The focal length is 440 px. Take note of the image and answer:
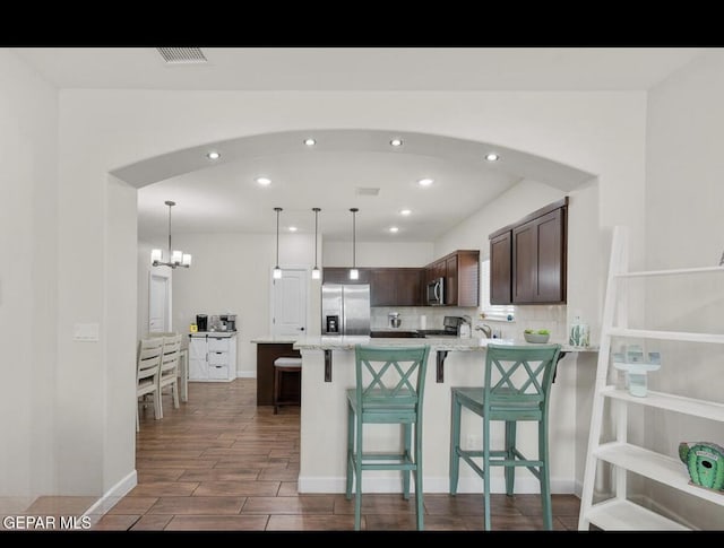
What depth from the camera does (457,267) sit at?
6164 millimetres

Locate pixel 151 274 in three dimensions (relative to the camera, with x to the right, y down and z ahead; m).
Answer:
(-3.73, 0.00, 7.84)

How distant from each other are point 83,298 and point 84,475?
110 centimetres

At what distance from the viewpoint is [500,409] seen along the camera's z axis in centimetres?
262

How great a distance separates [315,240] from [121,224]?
203 inches

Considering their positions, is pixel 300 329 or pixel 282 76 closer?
pixel 282 76

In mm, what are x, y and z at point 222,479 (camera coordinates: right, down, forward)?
(-1043, 1537, 3312)

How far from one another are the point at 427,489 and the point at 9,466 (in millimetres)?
2497

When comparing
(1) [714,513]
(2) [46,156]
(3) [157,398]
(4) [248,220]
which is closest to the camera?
(1) [714,513]

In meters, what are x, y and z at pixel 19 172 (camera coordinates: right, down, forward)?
(-1.91, -0.57, 2.47)

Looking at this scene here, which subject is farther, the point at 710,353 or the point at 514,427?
the point at 514,427

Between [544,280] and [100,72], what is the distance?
11.1 feet

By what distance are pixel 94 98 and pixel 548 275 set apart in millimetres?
3441

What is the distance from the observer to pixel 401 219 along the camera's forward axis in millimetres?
6801

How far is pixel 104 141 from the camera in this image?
2.85 metres

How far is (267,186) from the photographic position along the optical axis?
4992 mm

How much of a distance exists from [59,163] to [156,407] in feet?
10.3

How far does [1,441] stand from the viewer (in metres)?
2.34

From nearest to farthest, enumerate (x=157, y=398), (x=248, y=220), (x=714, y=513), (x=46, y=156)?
(x=714, y=513) < (x=46, y=156) < (x=157, y=398) < (x=248, y=220)

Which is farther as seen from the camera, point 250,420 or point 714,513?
point 250,420

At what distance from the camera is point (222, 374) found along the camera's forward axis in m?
7.63

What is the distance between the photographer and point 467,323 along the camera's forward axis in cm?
680

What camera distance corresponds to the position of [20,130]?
8.14 feet
